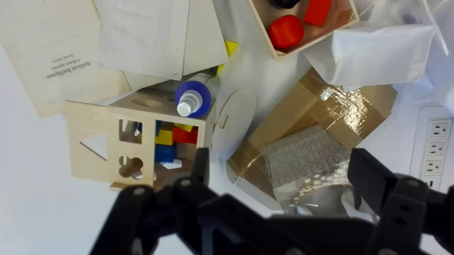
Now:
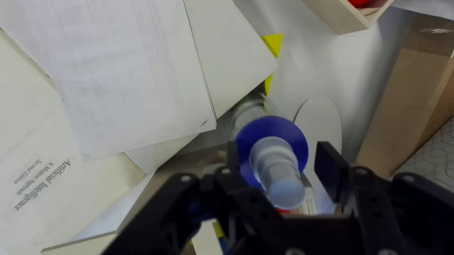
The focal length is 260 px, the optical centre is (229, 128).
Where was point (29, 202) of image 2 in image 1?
[57, 76]
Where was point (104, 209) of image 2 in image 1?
[98, 99]
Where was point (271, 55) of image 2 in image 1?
[226, 53]
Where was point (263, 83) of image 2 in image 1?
[216, 67]
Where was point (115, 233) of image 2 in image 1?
[105, 107]
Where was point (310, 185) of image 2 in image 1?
[205, 120]
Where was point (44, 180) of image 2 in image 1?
[70, 67]
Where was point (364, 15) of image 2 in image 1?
[277, 54]
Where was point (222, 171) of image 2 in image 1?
on the gripper
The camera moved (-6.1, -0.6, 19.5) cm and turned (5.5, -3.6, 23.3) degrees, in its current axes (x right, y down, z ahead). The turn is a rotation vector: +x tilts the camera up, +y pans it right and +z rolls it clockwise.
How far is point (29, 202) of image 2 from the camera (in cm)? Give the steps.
Match in image 1: (57, 76)
Lens distortion: small
Corrected for the turn = (57, 76) rotated by (-5.5, 3.6, -23.3) degrees = (78, 168)
Parallax in x = 78 − 29 = 49 px
Pixels from centre = 78 − 229 = -151 px
Depth = (focal length × move right − pixels from centre × move ahead) / parallax = (260 × (-6.1) − (-151) × 19.5) / 49 = (-1586 − (-2944.5)) / 49 = 1358.5 / 49 = 27.7 cm
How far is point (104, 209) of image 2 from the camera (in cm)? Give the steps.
Match in image 1: (98, 99)
Lens distortion: small
Corrected for the turn = (98, 99) rotated by (-5.5, 3.6, -23.3) degrees = (121, 173)
Parallax in y = 173 − 209 = -36 px
Pixels from centre = 173 − 128 = 45 px
Depth = (focal length × move down − pixels from centre × move ahead) / parallax = (260 × (-0.6) − 45 × 19.5) / (-36) = (-156 − 877.5) / (-36) = -1033.5 / (-36) = 28.7 cm
